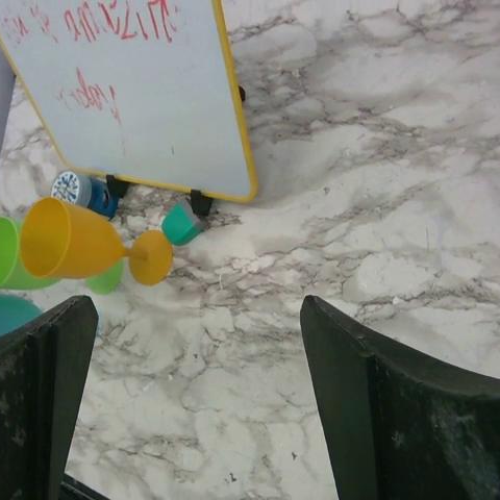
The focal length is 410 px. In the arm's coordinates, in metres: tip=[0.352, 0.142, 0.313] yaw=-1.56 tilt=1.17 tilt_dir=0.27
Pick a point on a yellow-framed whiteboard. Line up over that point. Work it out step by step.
Yellow-framed whiteboard: at (128, 80)
Going straight down, the gripper lands at: (366, 330)
Offset right in the picture ≈ -0.188 m
Offset up in the picture ≈ 0.262 m
Picture right, in the arm's axes = (cos(yaw), sin(yaw)) = (cos(-1.56), sin(-1.56)) = (0.011, -1.000)
Picture up, in the arm's axes = (-sin(yaw), cos(yaw)) = (1.000, 0.011)
Move = offset right × picture right + offset up × picture up = -0.188 × (0.011, -1.000) + 0.262 × (1.000, 0.011) = (0.260, 0.191) m
Goal = tip + move = (0.352, 0.142) + (0.260, 0.191) = (0.612, 0.333) m
Length of the move = √(0.260² + 0.191²) = 0.323 m
Lined up to begin with (within 0.02 m)? 0.323 ≥ 0.02, so no
